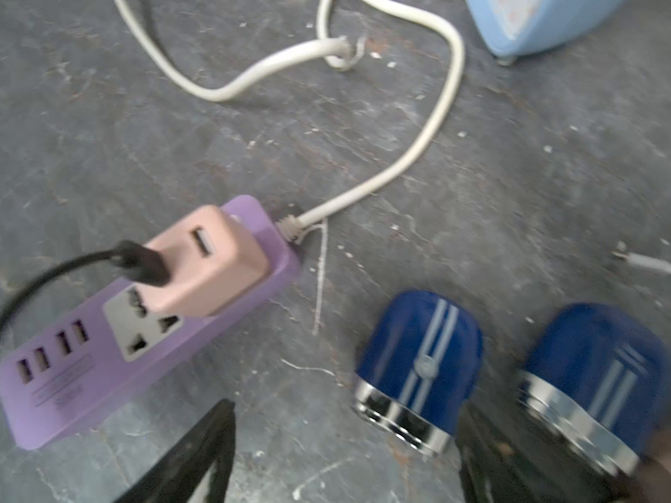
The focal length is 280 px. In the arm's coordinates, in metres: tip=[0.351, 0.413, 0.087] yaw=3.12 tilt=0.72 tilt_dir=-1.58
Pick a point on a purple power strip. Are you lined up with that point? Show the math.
Purple power strip: pixel (88, 381)
Spot straight below the gripper: (352, 385)
Gap right in the picture: about -0.131 m
Gap up in the picture: about 0.001 m
Picture right, in the arm's axes = (cos(yaw), sin(yaw)) = (cos(3.12), sin(3.12)) = (-1.000, 0.022)
Picture up, in the arm's axes = (-sin(yaw), cos(yaw)) = (-0.022, -1.000)
Move = gap right * picture right + gap up * picture up = -0.131 * (-1.000, 0.022) + 0.001 * (-0.022, -1.000) = (0.131, -0.004) m
New position = tip + move = (0.351, 0.413) + (0.131, -0.004) = (0.482, 0.409) m
Distance to move = sqrt(0.131^2 + (-0.004)^2) = 0.131 m
Lined up (within 0.02 m)? 0.131 >= 0.02, so no
